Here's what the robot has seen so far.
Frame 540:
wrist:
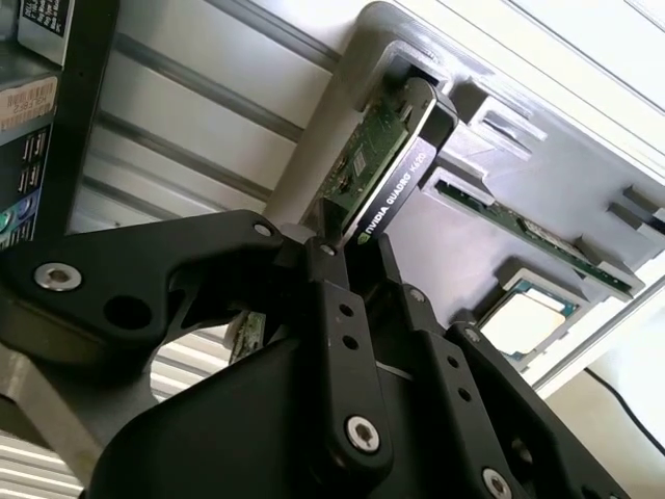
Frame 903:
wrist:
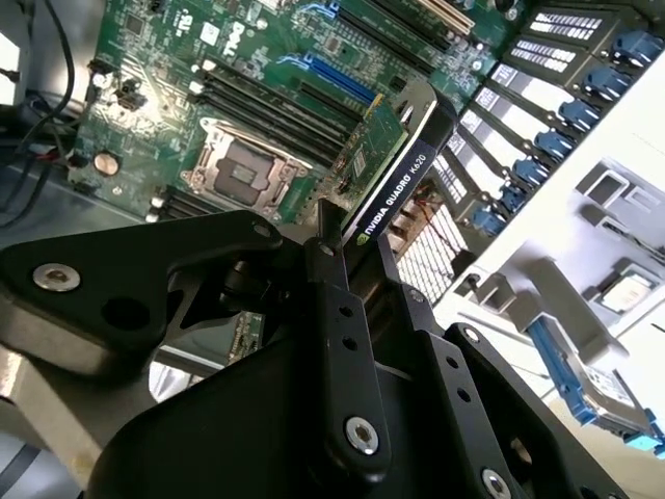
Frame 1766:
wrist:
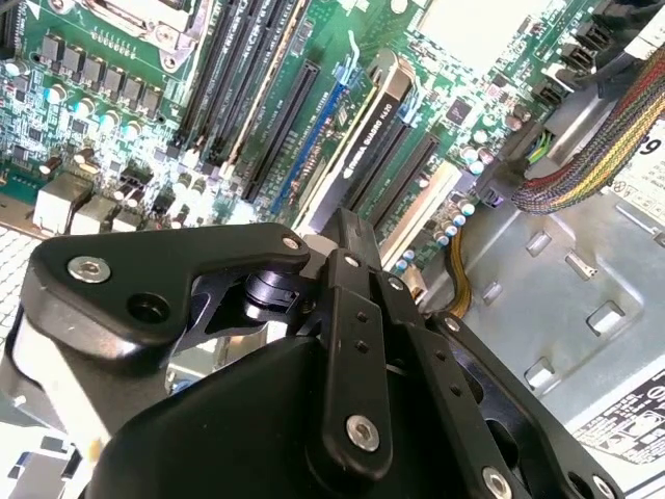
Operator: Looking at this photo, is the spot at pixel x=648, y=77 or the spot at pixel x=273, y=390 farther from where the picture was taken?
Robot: The spot at pixel x=648, y=77
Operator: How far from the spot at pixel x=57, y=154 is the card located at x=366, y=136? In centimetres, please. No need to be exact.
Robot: 19 centimetres
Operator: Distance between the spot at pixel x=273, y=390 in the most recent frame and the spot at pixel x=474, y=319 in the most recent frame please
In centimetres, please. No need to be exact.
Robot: 19 centimetres
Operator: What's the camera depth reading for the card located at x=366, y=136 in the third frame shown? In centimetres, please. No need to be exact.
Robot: 17 centimetres
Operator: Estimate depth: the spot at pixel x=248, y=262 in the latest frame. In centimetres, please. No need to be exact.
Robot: 10 centimetres
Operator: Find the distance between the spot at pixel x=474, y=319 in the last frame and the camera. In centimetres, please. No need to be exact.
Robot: 24 centimetres
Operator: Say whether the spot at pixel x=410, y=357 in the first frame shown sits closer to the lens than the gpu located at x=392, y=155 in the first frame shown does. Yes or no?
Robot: Yes
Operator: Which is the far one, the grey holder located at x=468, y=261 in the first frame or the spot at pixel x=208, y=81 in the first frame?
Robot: The grey holder located at x=468, y=261 in the first frame
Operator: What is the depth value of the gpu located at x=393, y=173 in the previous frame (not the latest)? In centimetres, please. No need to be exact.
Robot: 13 centimetres
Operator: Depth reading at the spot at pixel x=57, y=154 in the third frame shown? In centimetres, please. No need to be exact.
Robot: 24 centimetres
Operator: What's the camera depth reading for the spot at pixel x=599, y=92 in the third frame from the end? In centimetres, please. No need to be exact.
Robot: 20 centimetres
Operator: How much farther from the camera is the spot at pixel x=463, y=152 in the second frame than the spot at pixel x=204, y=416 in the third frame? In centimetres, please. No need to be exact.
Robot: 26 centimetres
